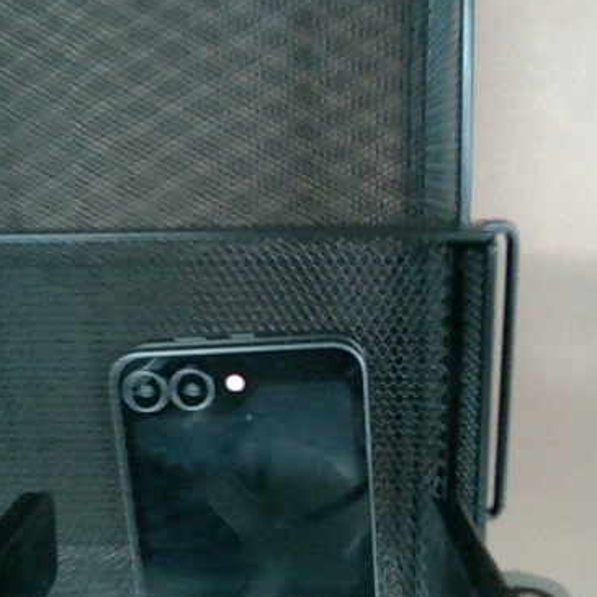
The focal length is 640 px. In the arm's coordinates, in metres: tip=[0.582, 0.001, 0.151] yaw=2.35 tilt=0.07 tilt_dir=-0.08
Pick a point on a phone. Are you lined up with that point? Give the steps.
Phone: pixel (246, 439)
Where the gripper would land: (255, 468)
Offset right in the picture ≈ -0.003 m
Offset up in the picture ≈ 0.010 m
Picture right, in the arm's axes = (cos(yaw), sin(yaw)) = (cos(2.35), sin(2.35)) = (-0.703, 0.711)
Picture up, in the arm's axes = (-sin(yaw), cos(yaw)) = (-0.711, -0.703)
Move = offset right × picture right + offset up × picture up = -0.003 × (-0.703, 0.711) + 0.010 × (-0.711, -0.703) = (-0.005, -0.009) m
Target = tip + move = (0.582, 0.001) + (-0.005, -0.009) = (0.577, -0.008) m
Distance to move = √((-0.005)² + (-0.009)²) = 0.010 m
Lined up (within 0.02 m)? 0.010 < 0.02, so yes
